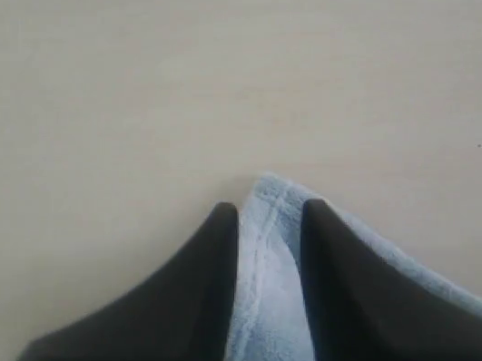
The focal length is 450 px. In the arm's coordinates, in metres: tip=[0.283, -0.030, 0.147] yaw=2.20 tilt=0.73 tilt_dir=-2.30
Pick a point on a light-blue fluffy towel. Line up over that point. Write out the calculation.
Light-blue fluffy towel: at (268, 341)
Where the gripper would land: (322, 280)
Gap right in the picture ~ -0.031 m
Gap up in the picture ~ -0.033 m
Picture right, in the arm's axes = (cos(yaw), sin(yaw)) = (cos(2.20), sin(2.20)) = (-0.589, 0.808)
Picture up, in the arm's axes = (-sin(yaw), cos(yaw)) = (-0.808, -0.589)
Move = gap right * picture right + gap up * picture up = -0.031 * (-0.589, 0.808) + (-0.033) * (-0.808, -0.589) = (0.045, -0.006) m
New position = tip + move = (0.283, -0.030) + (0.045, -0.006) = (0.328, -0.036) m
Distance to move = sqrt(0.045**2 + (-0.006)**2) = 0.045 m
Lined up before the move (within 0.02 m)? 0.045 >= 0.02, so no
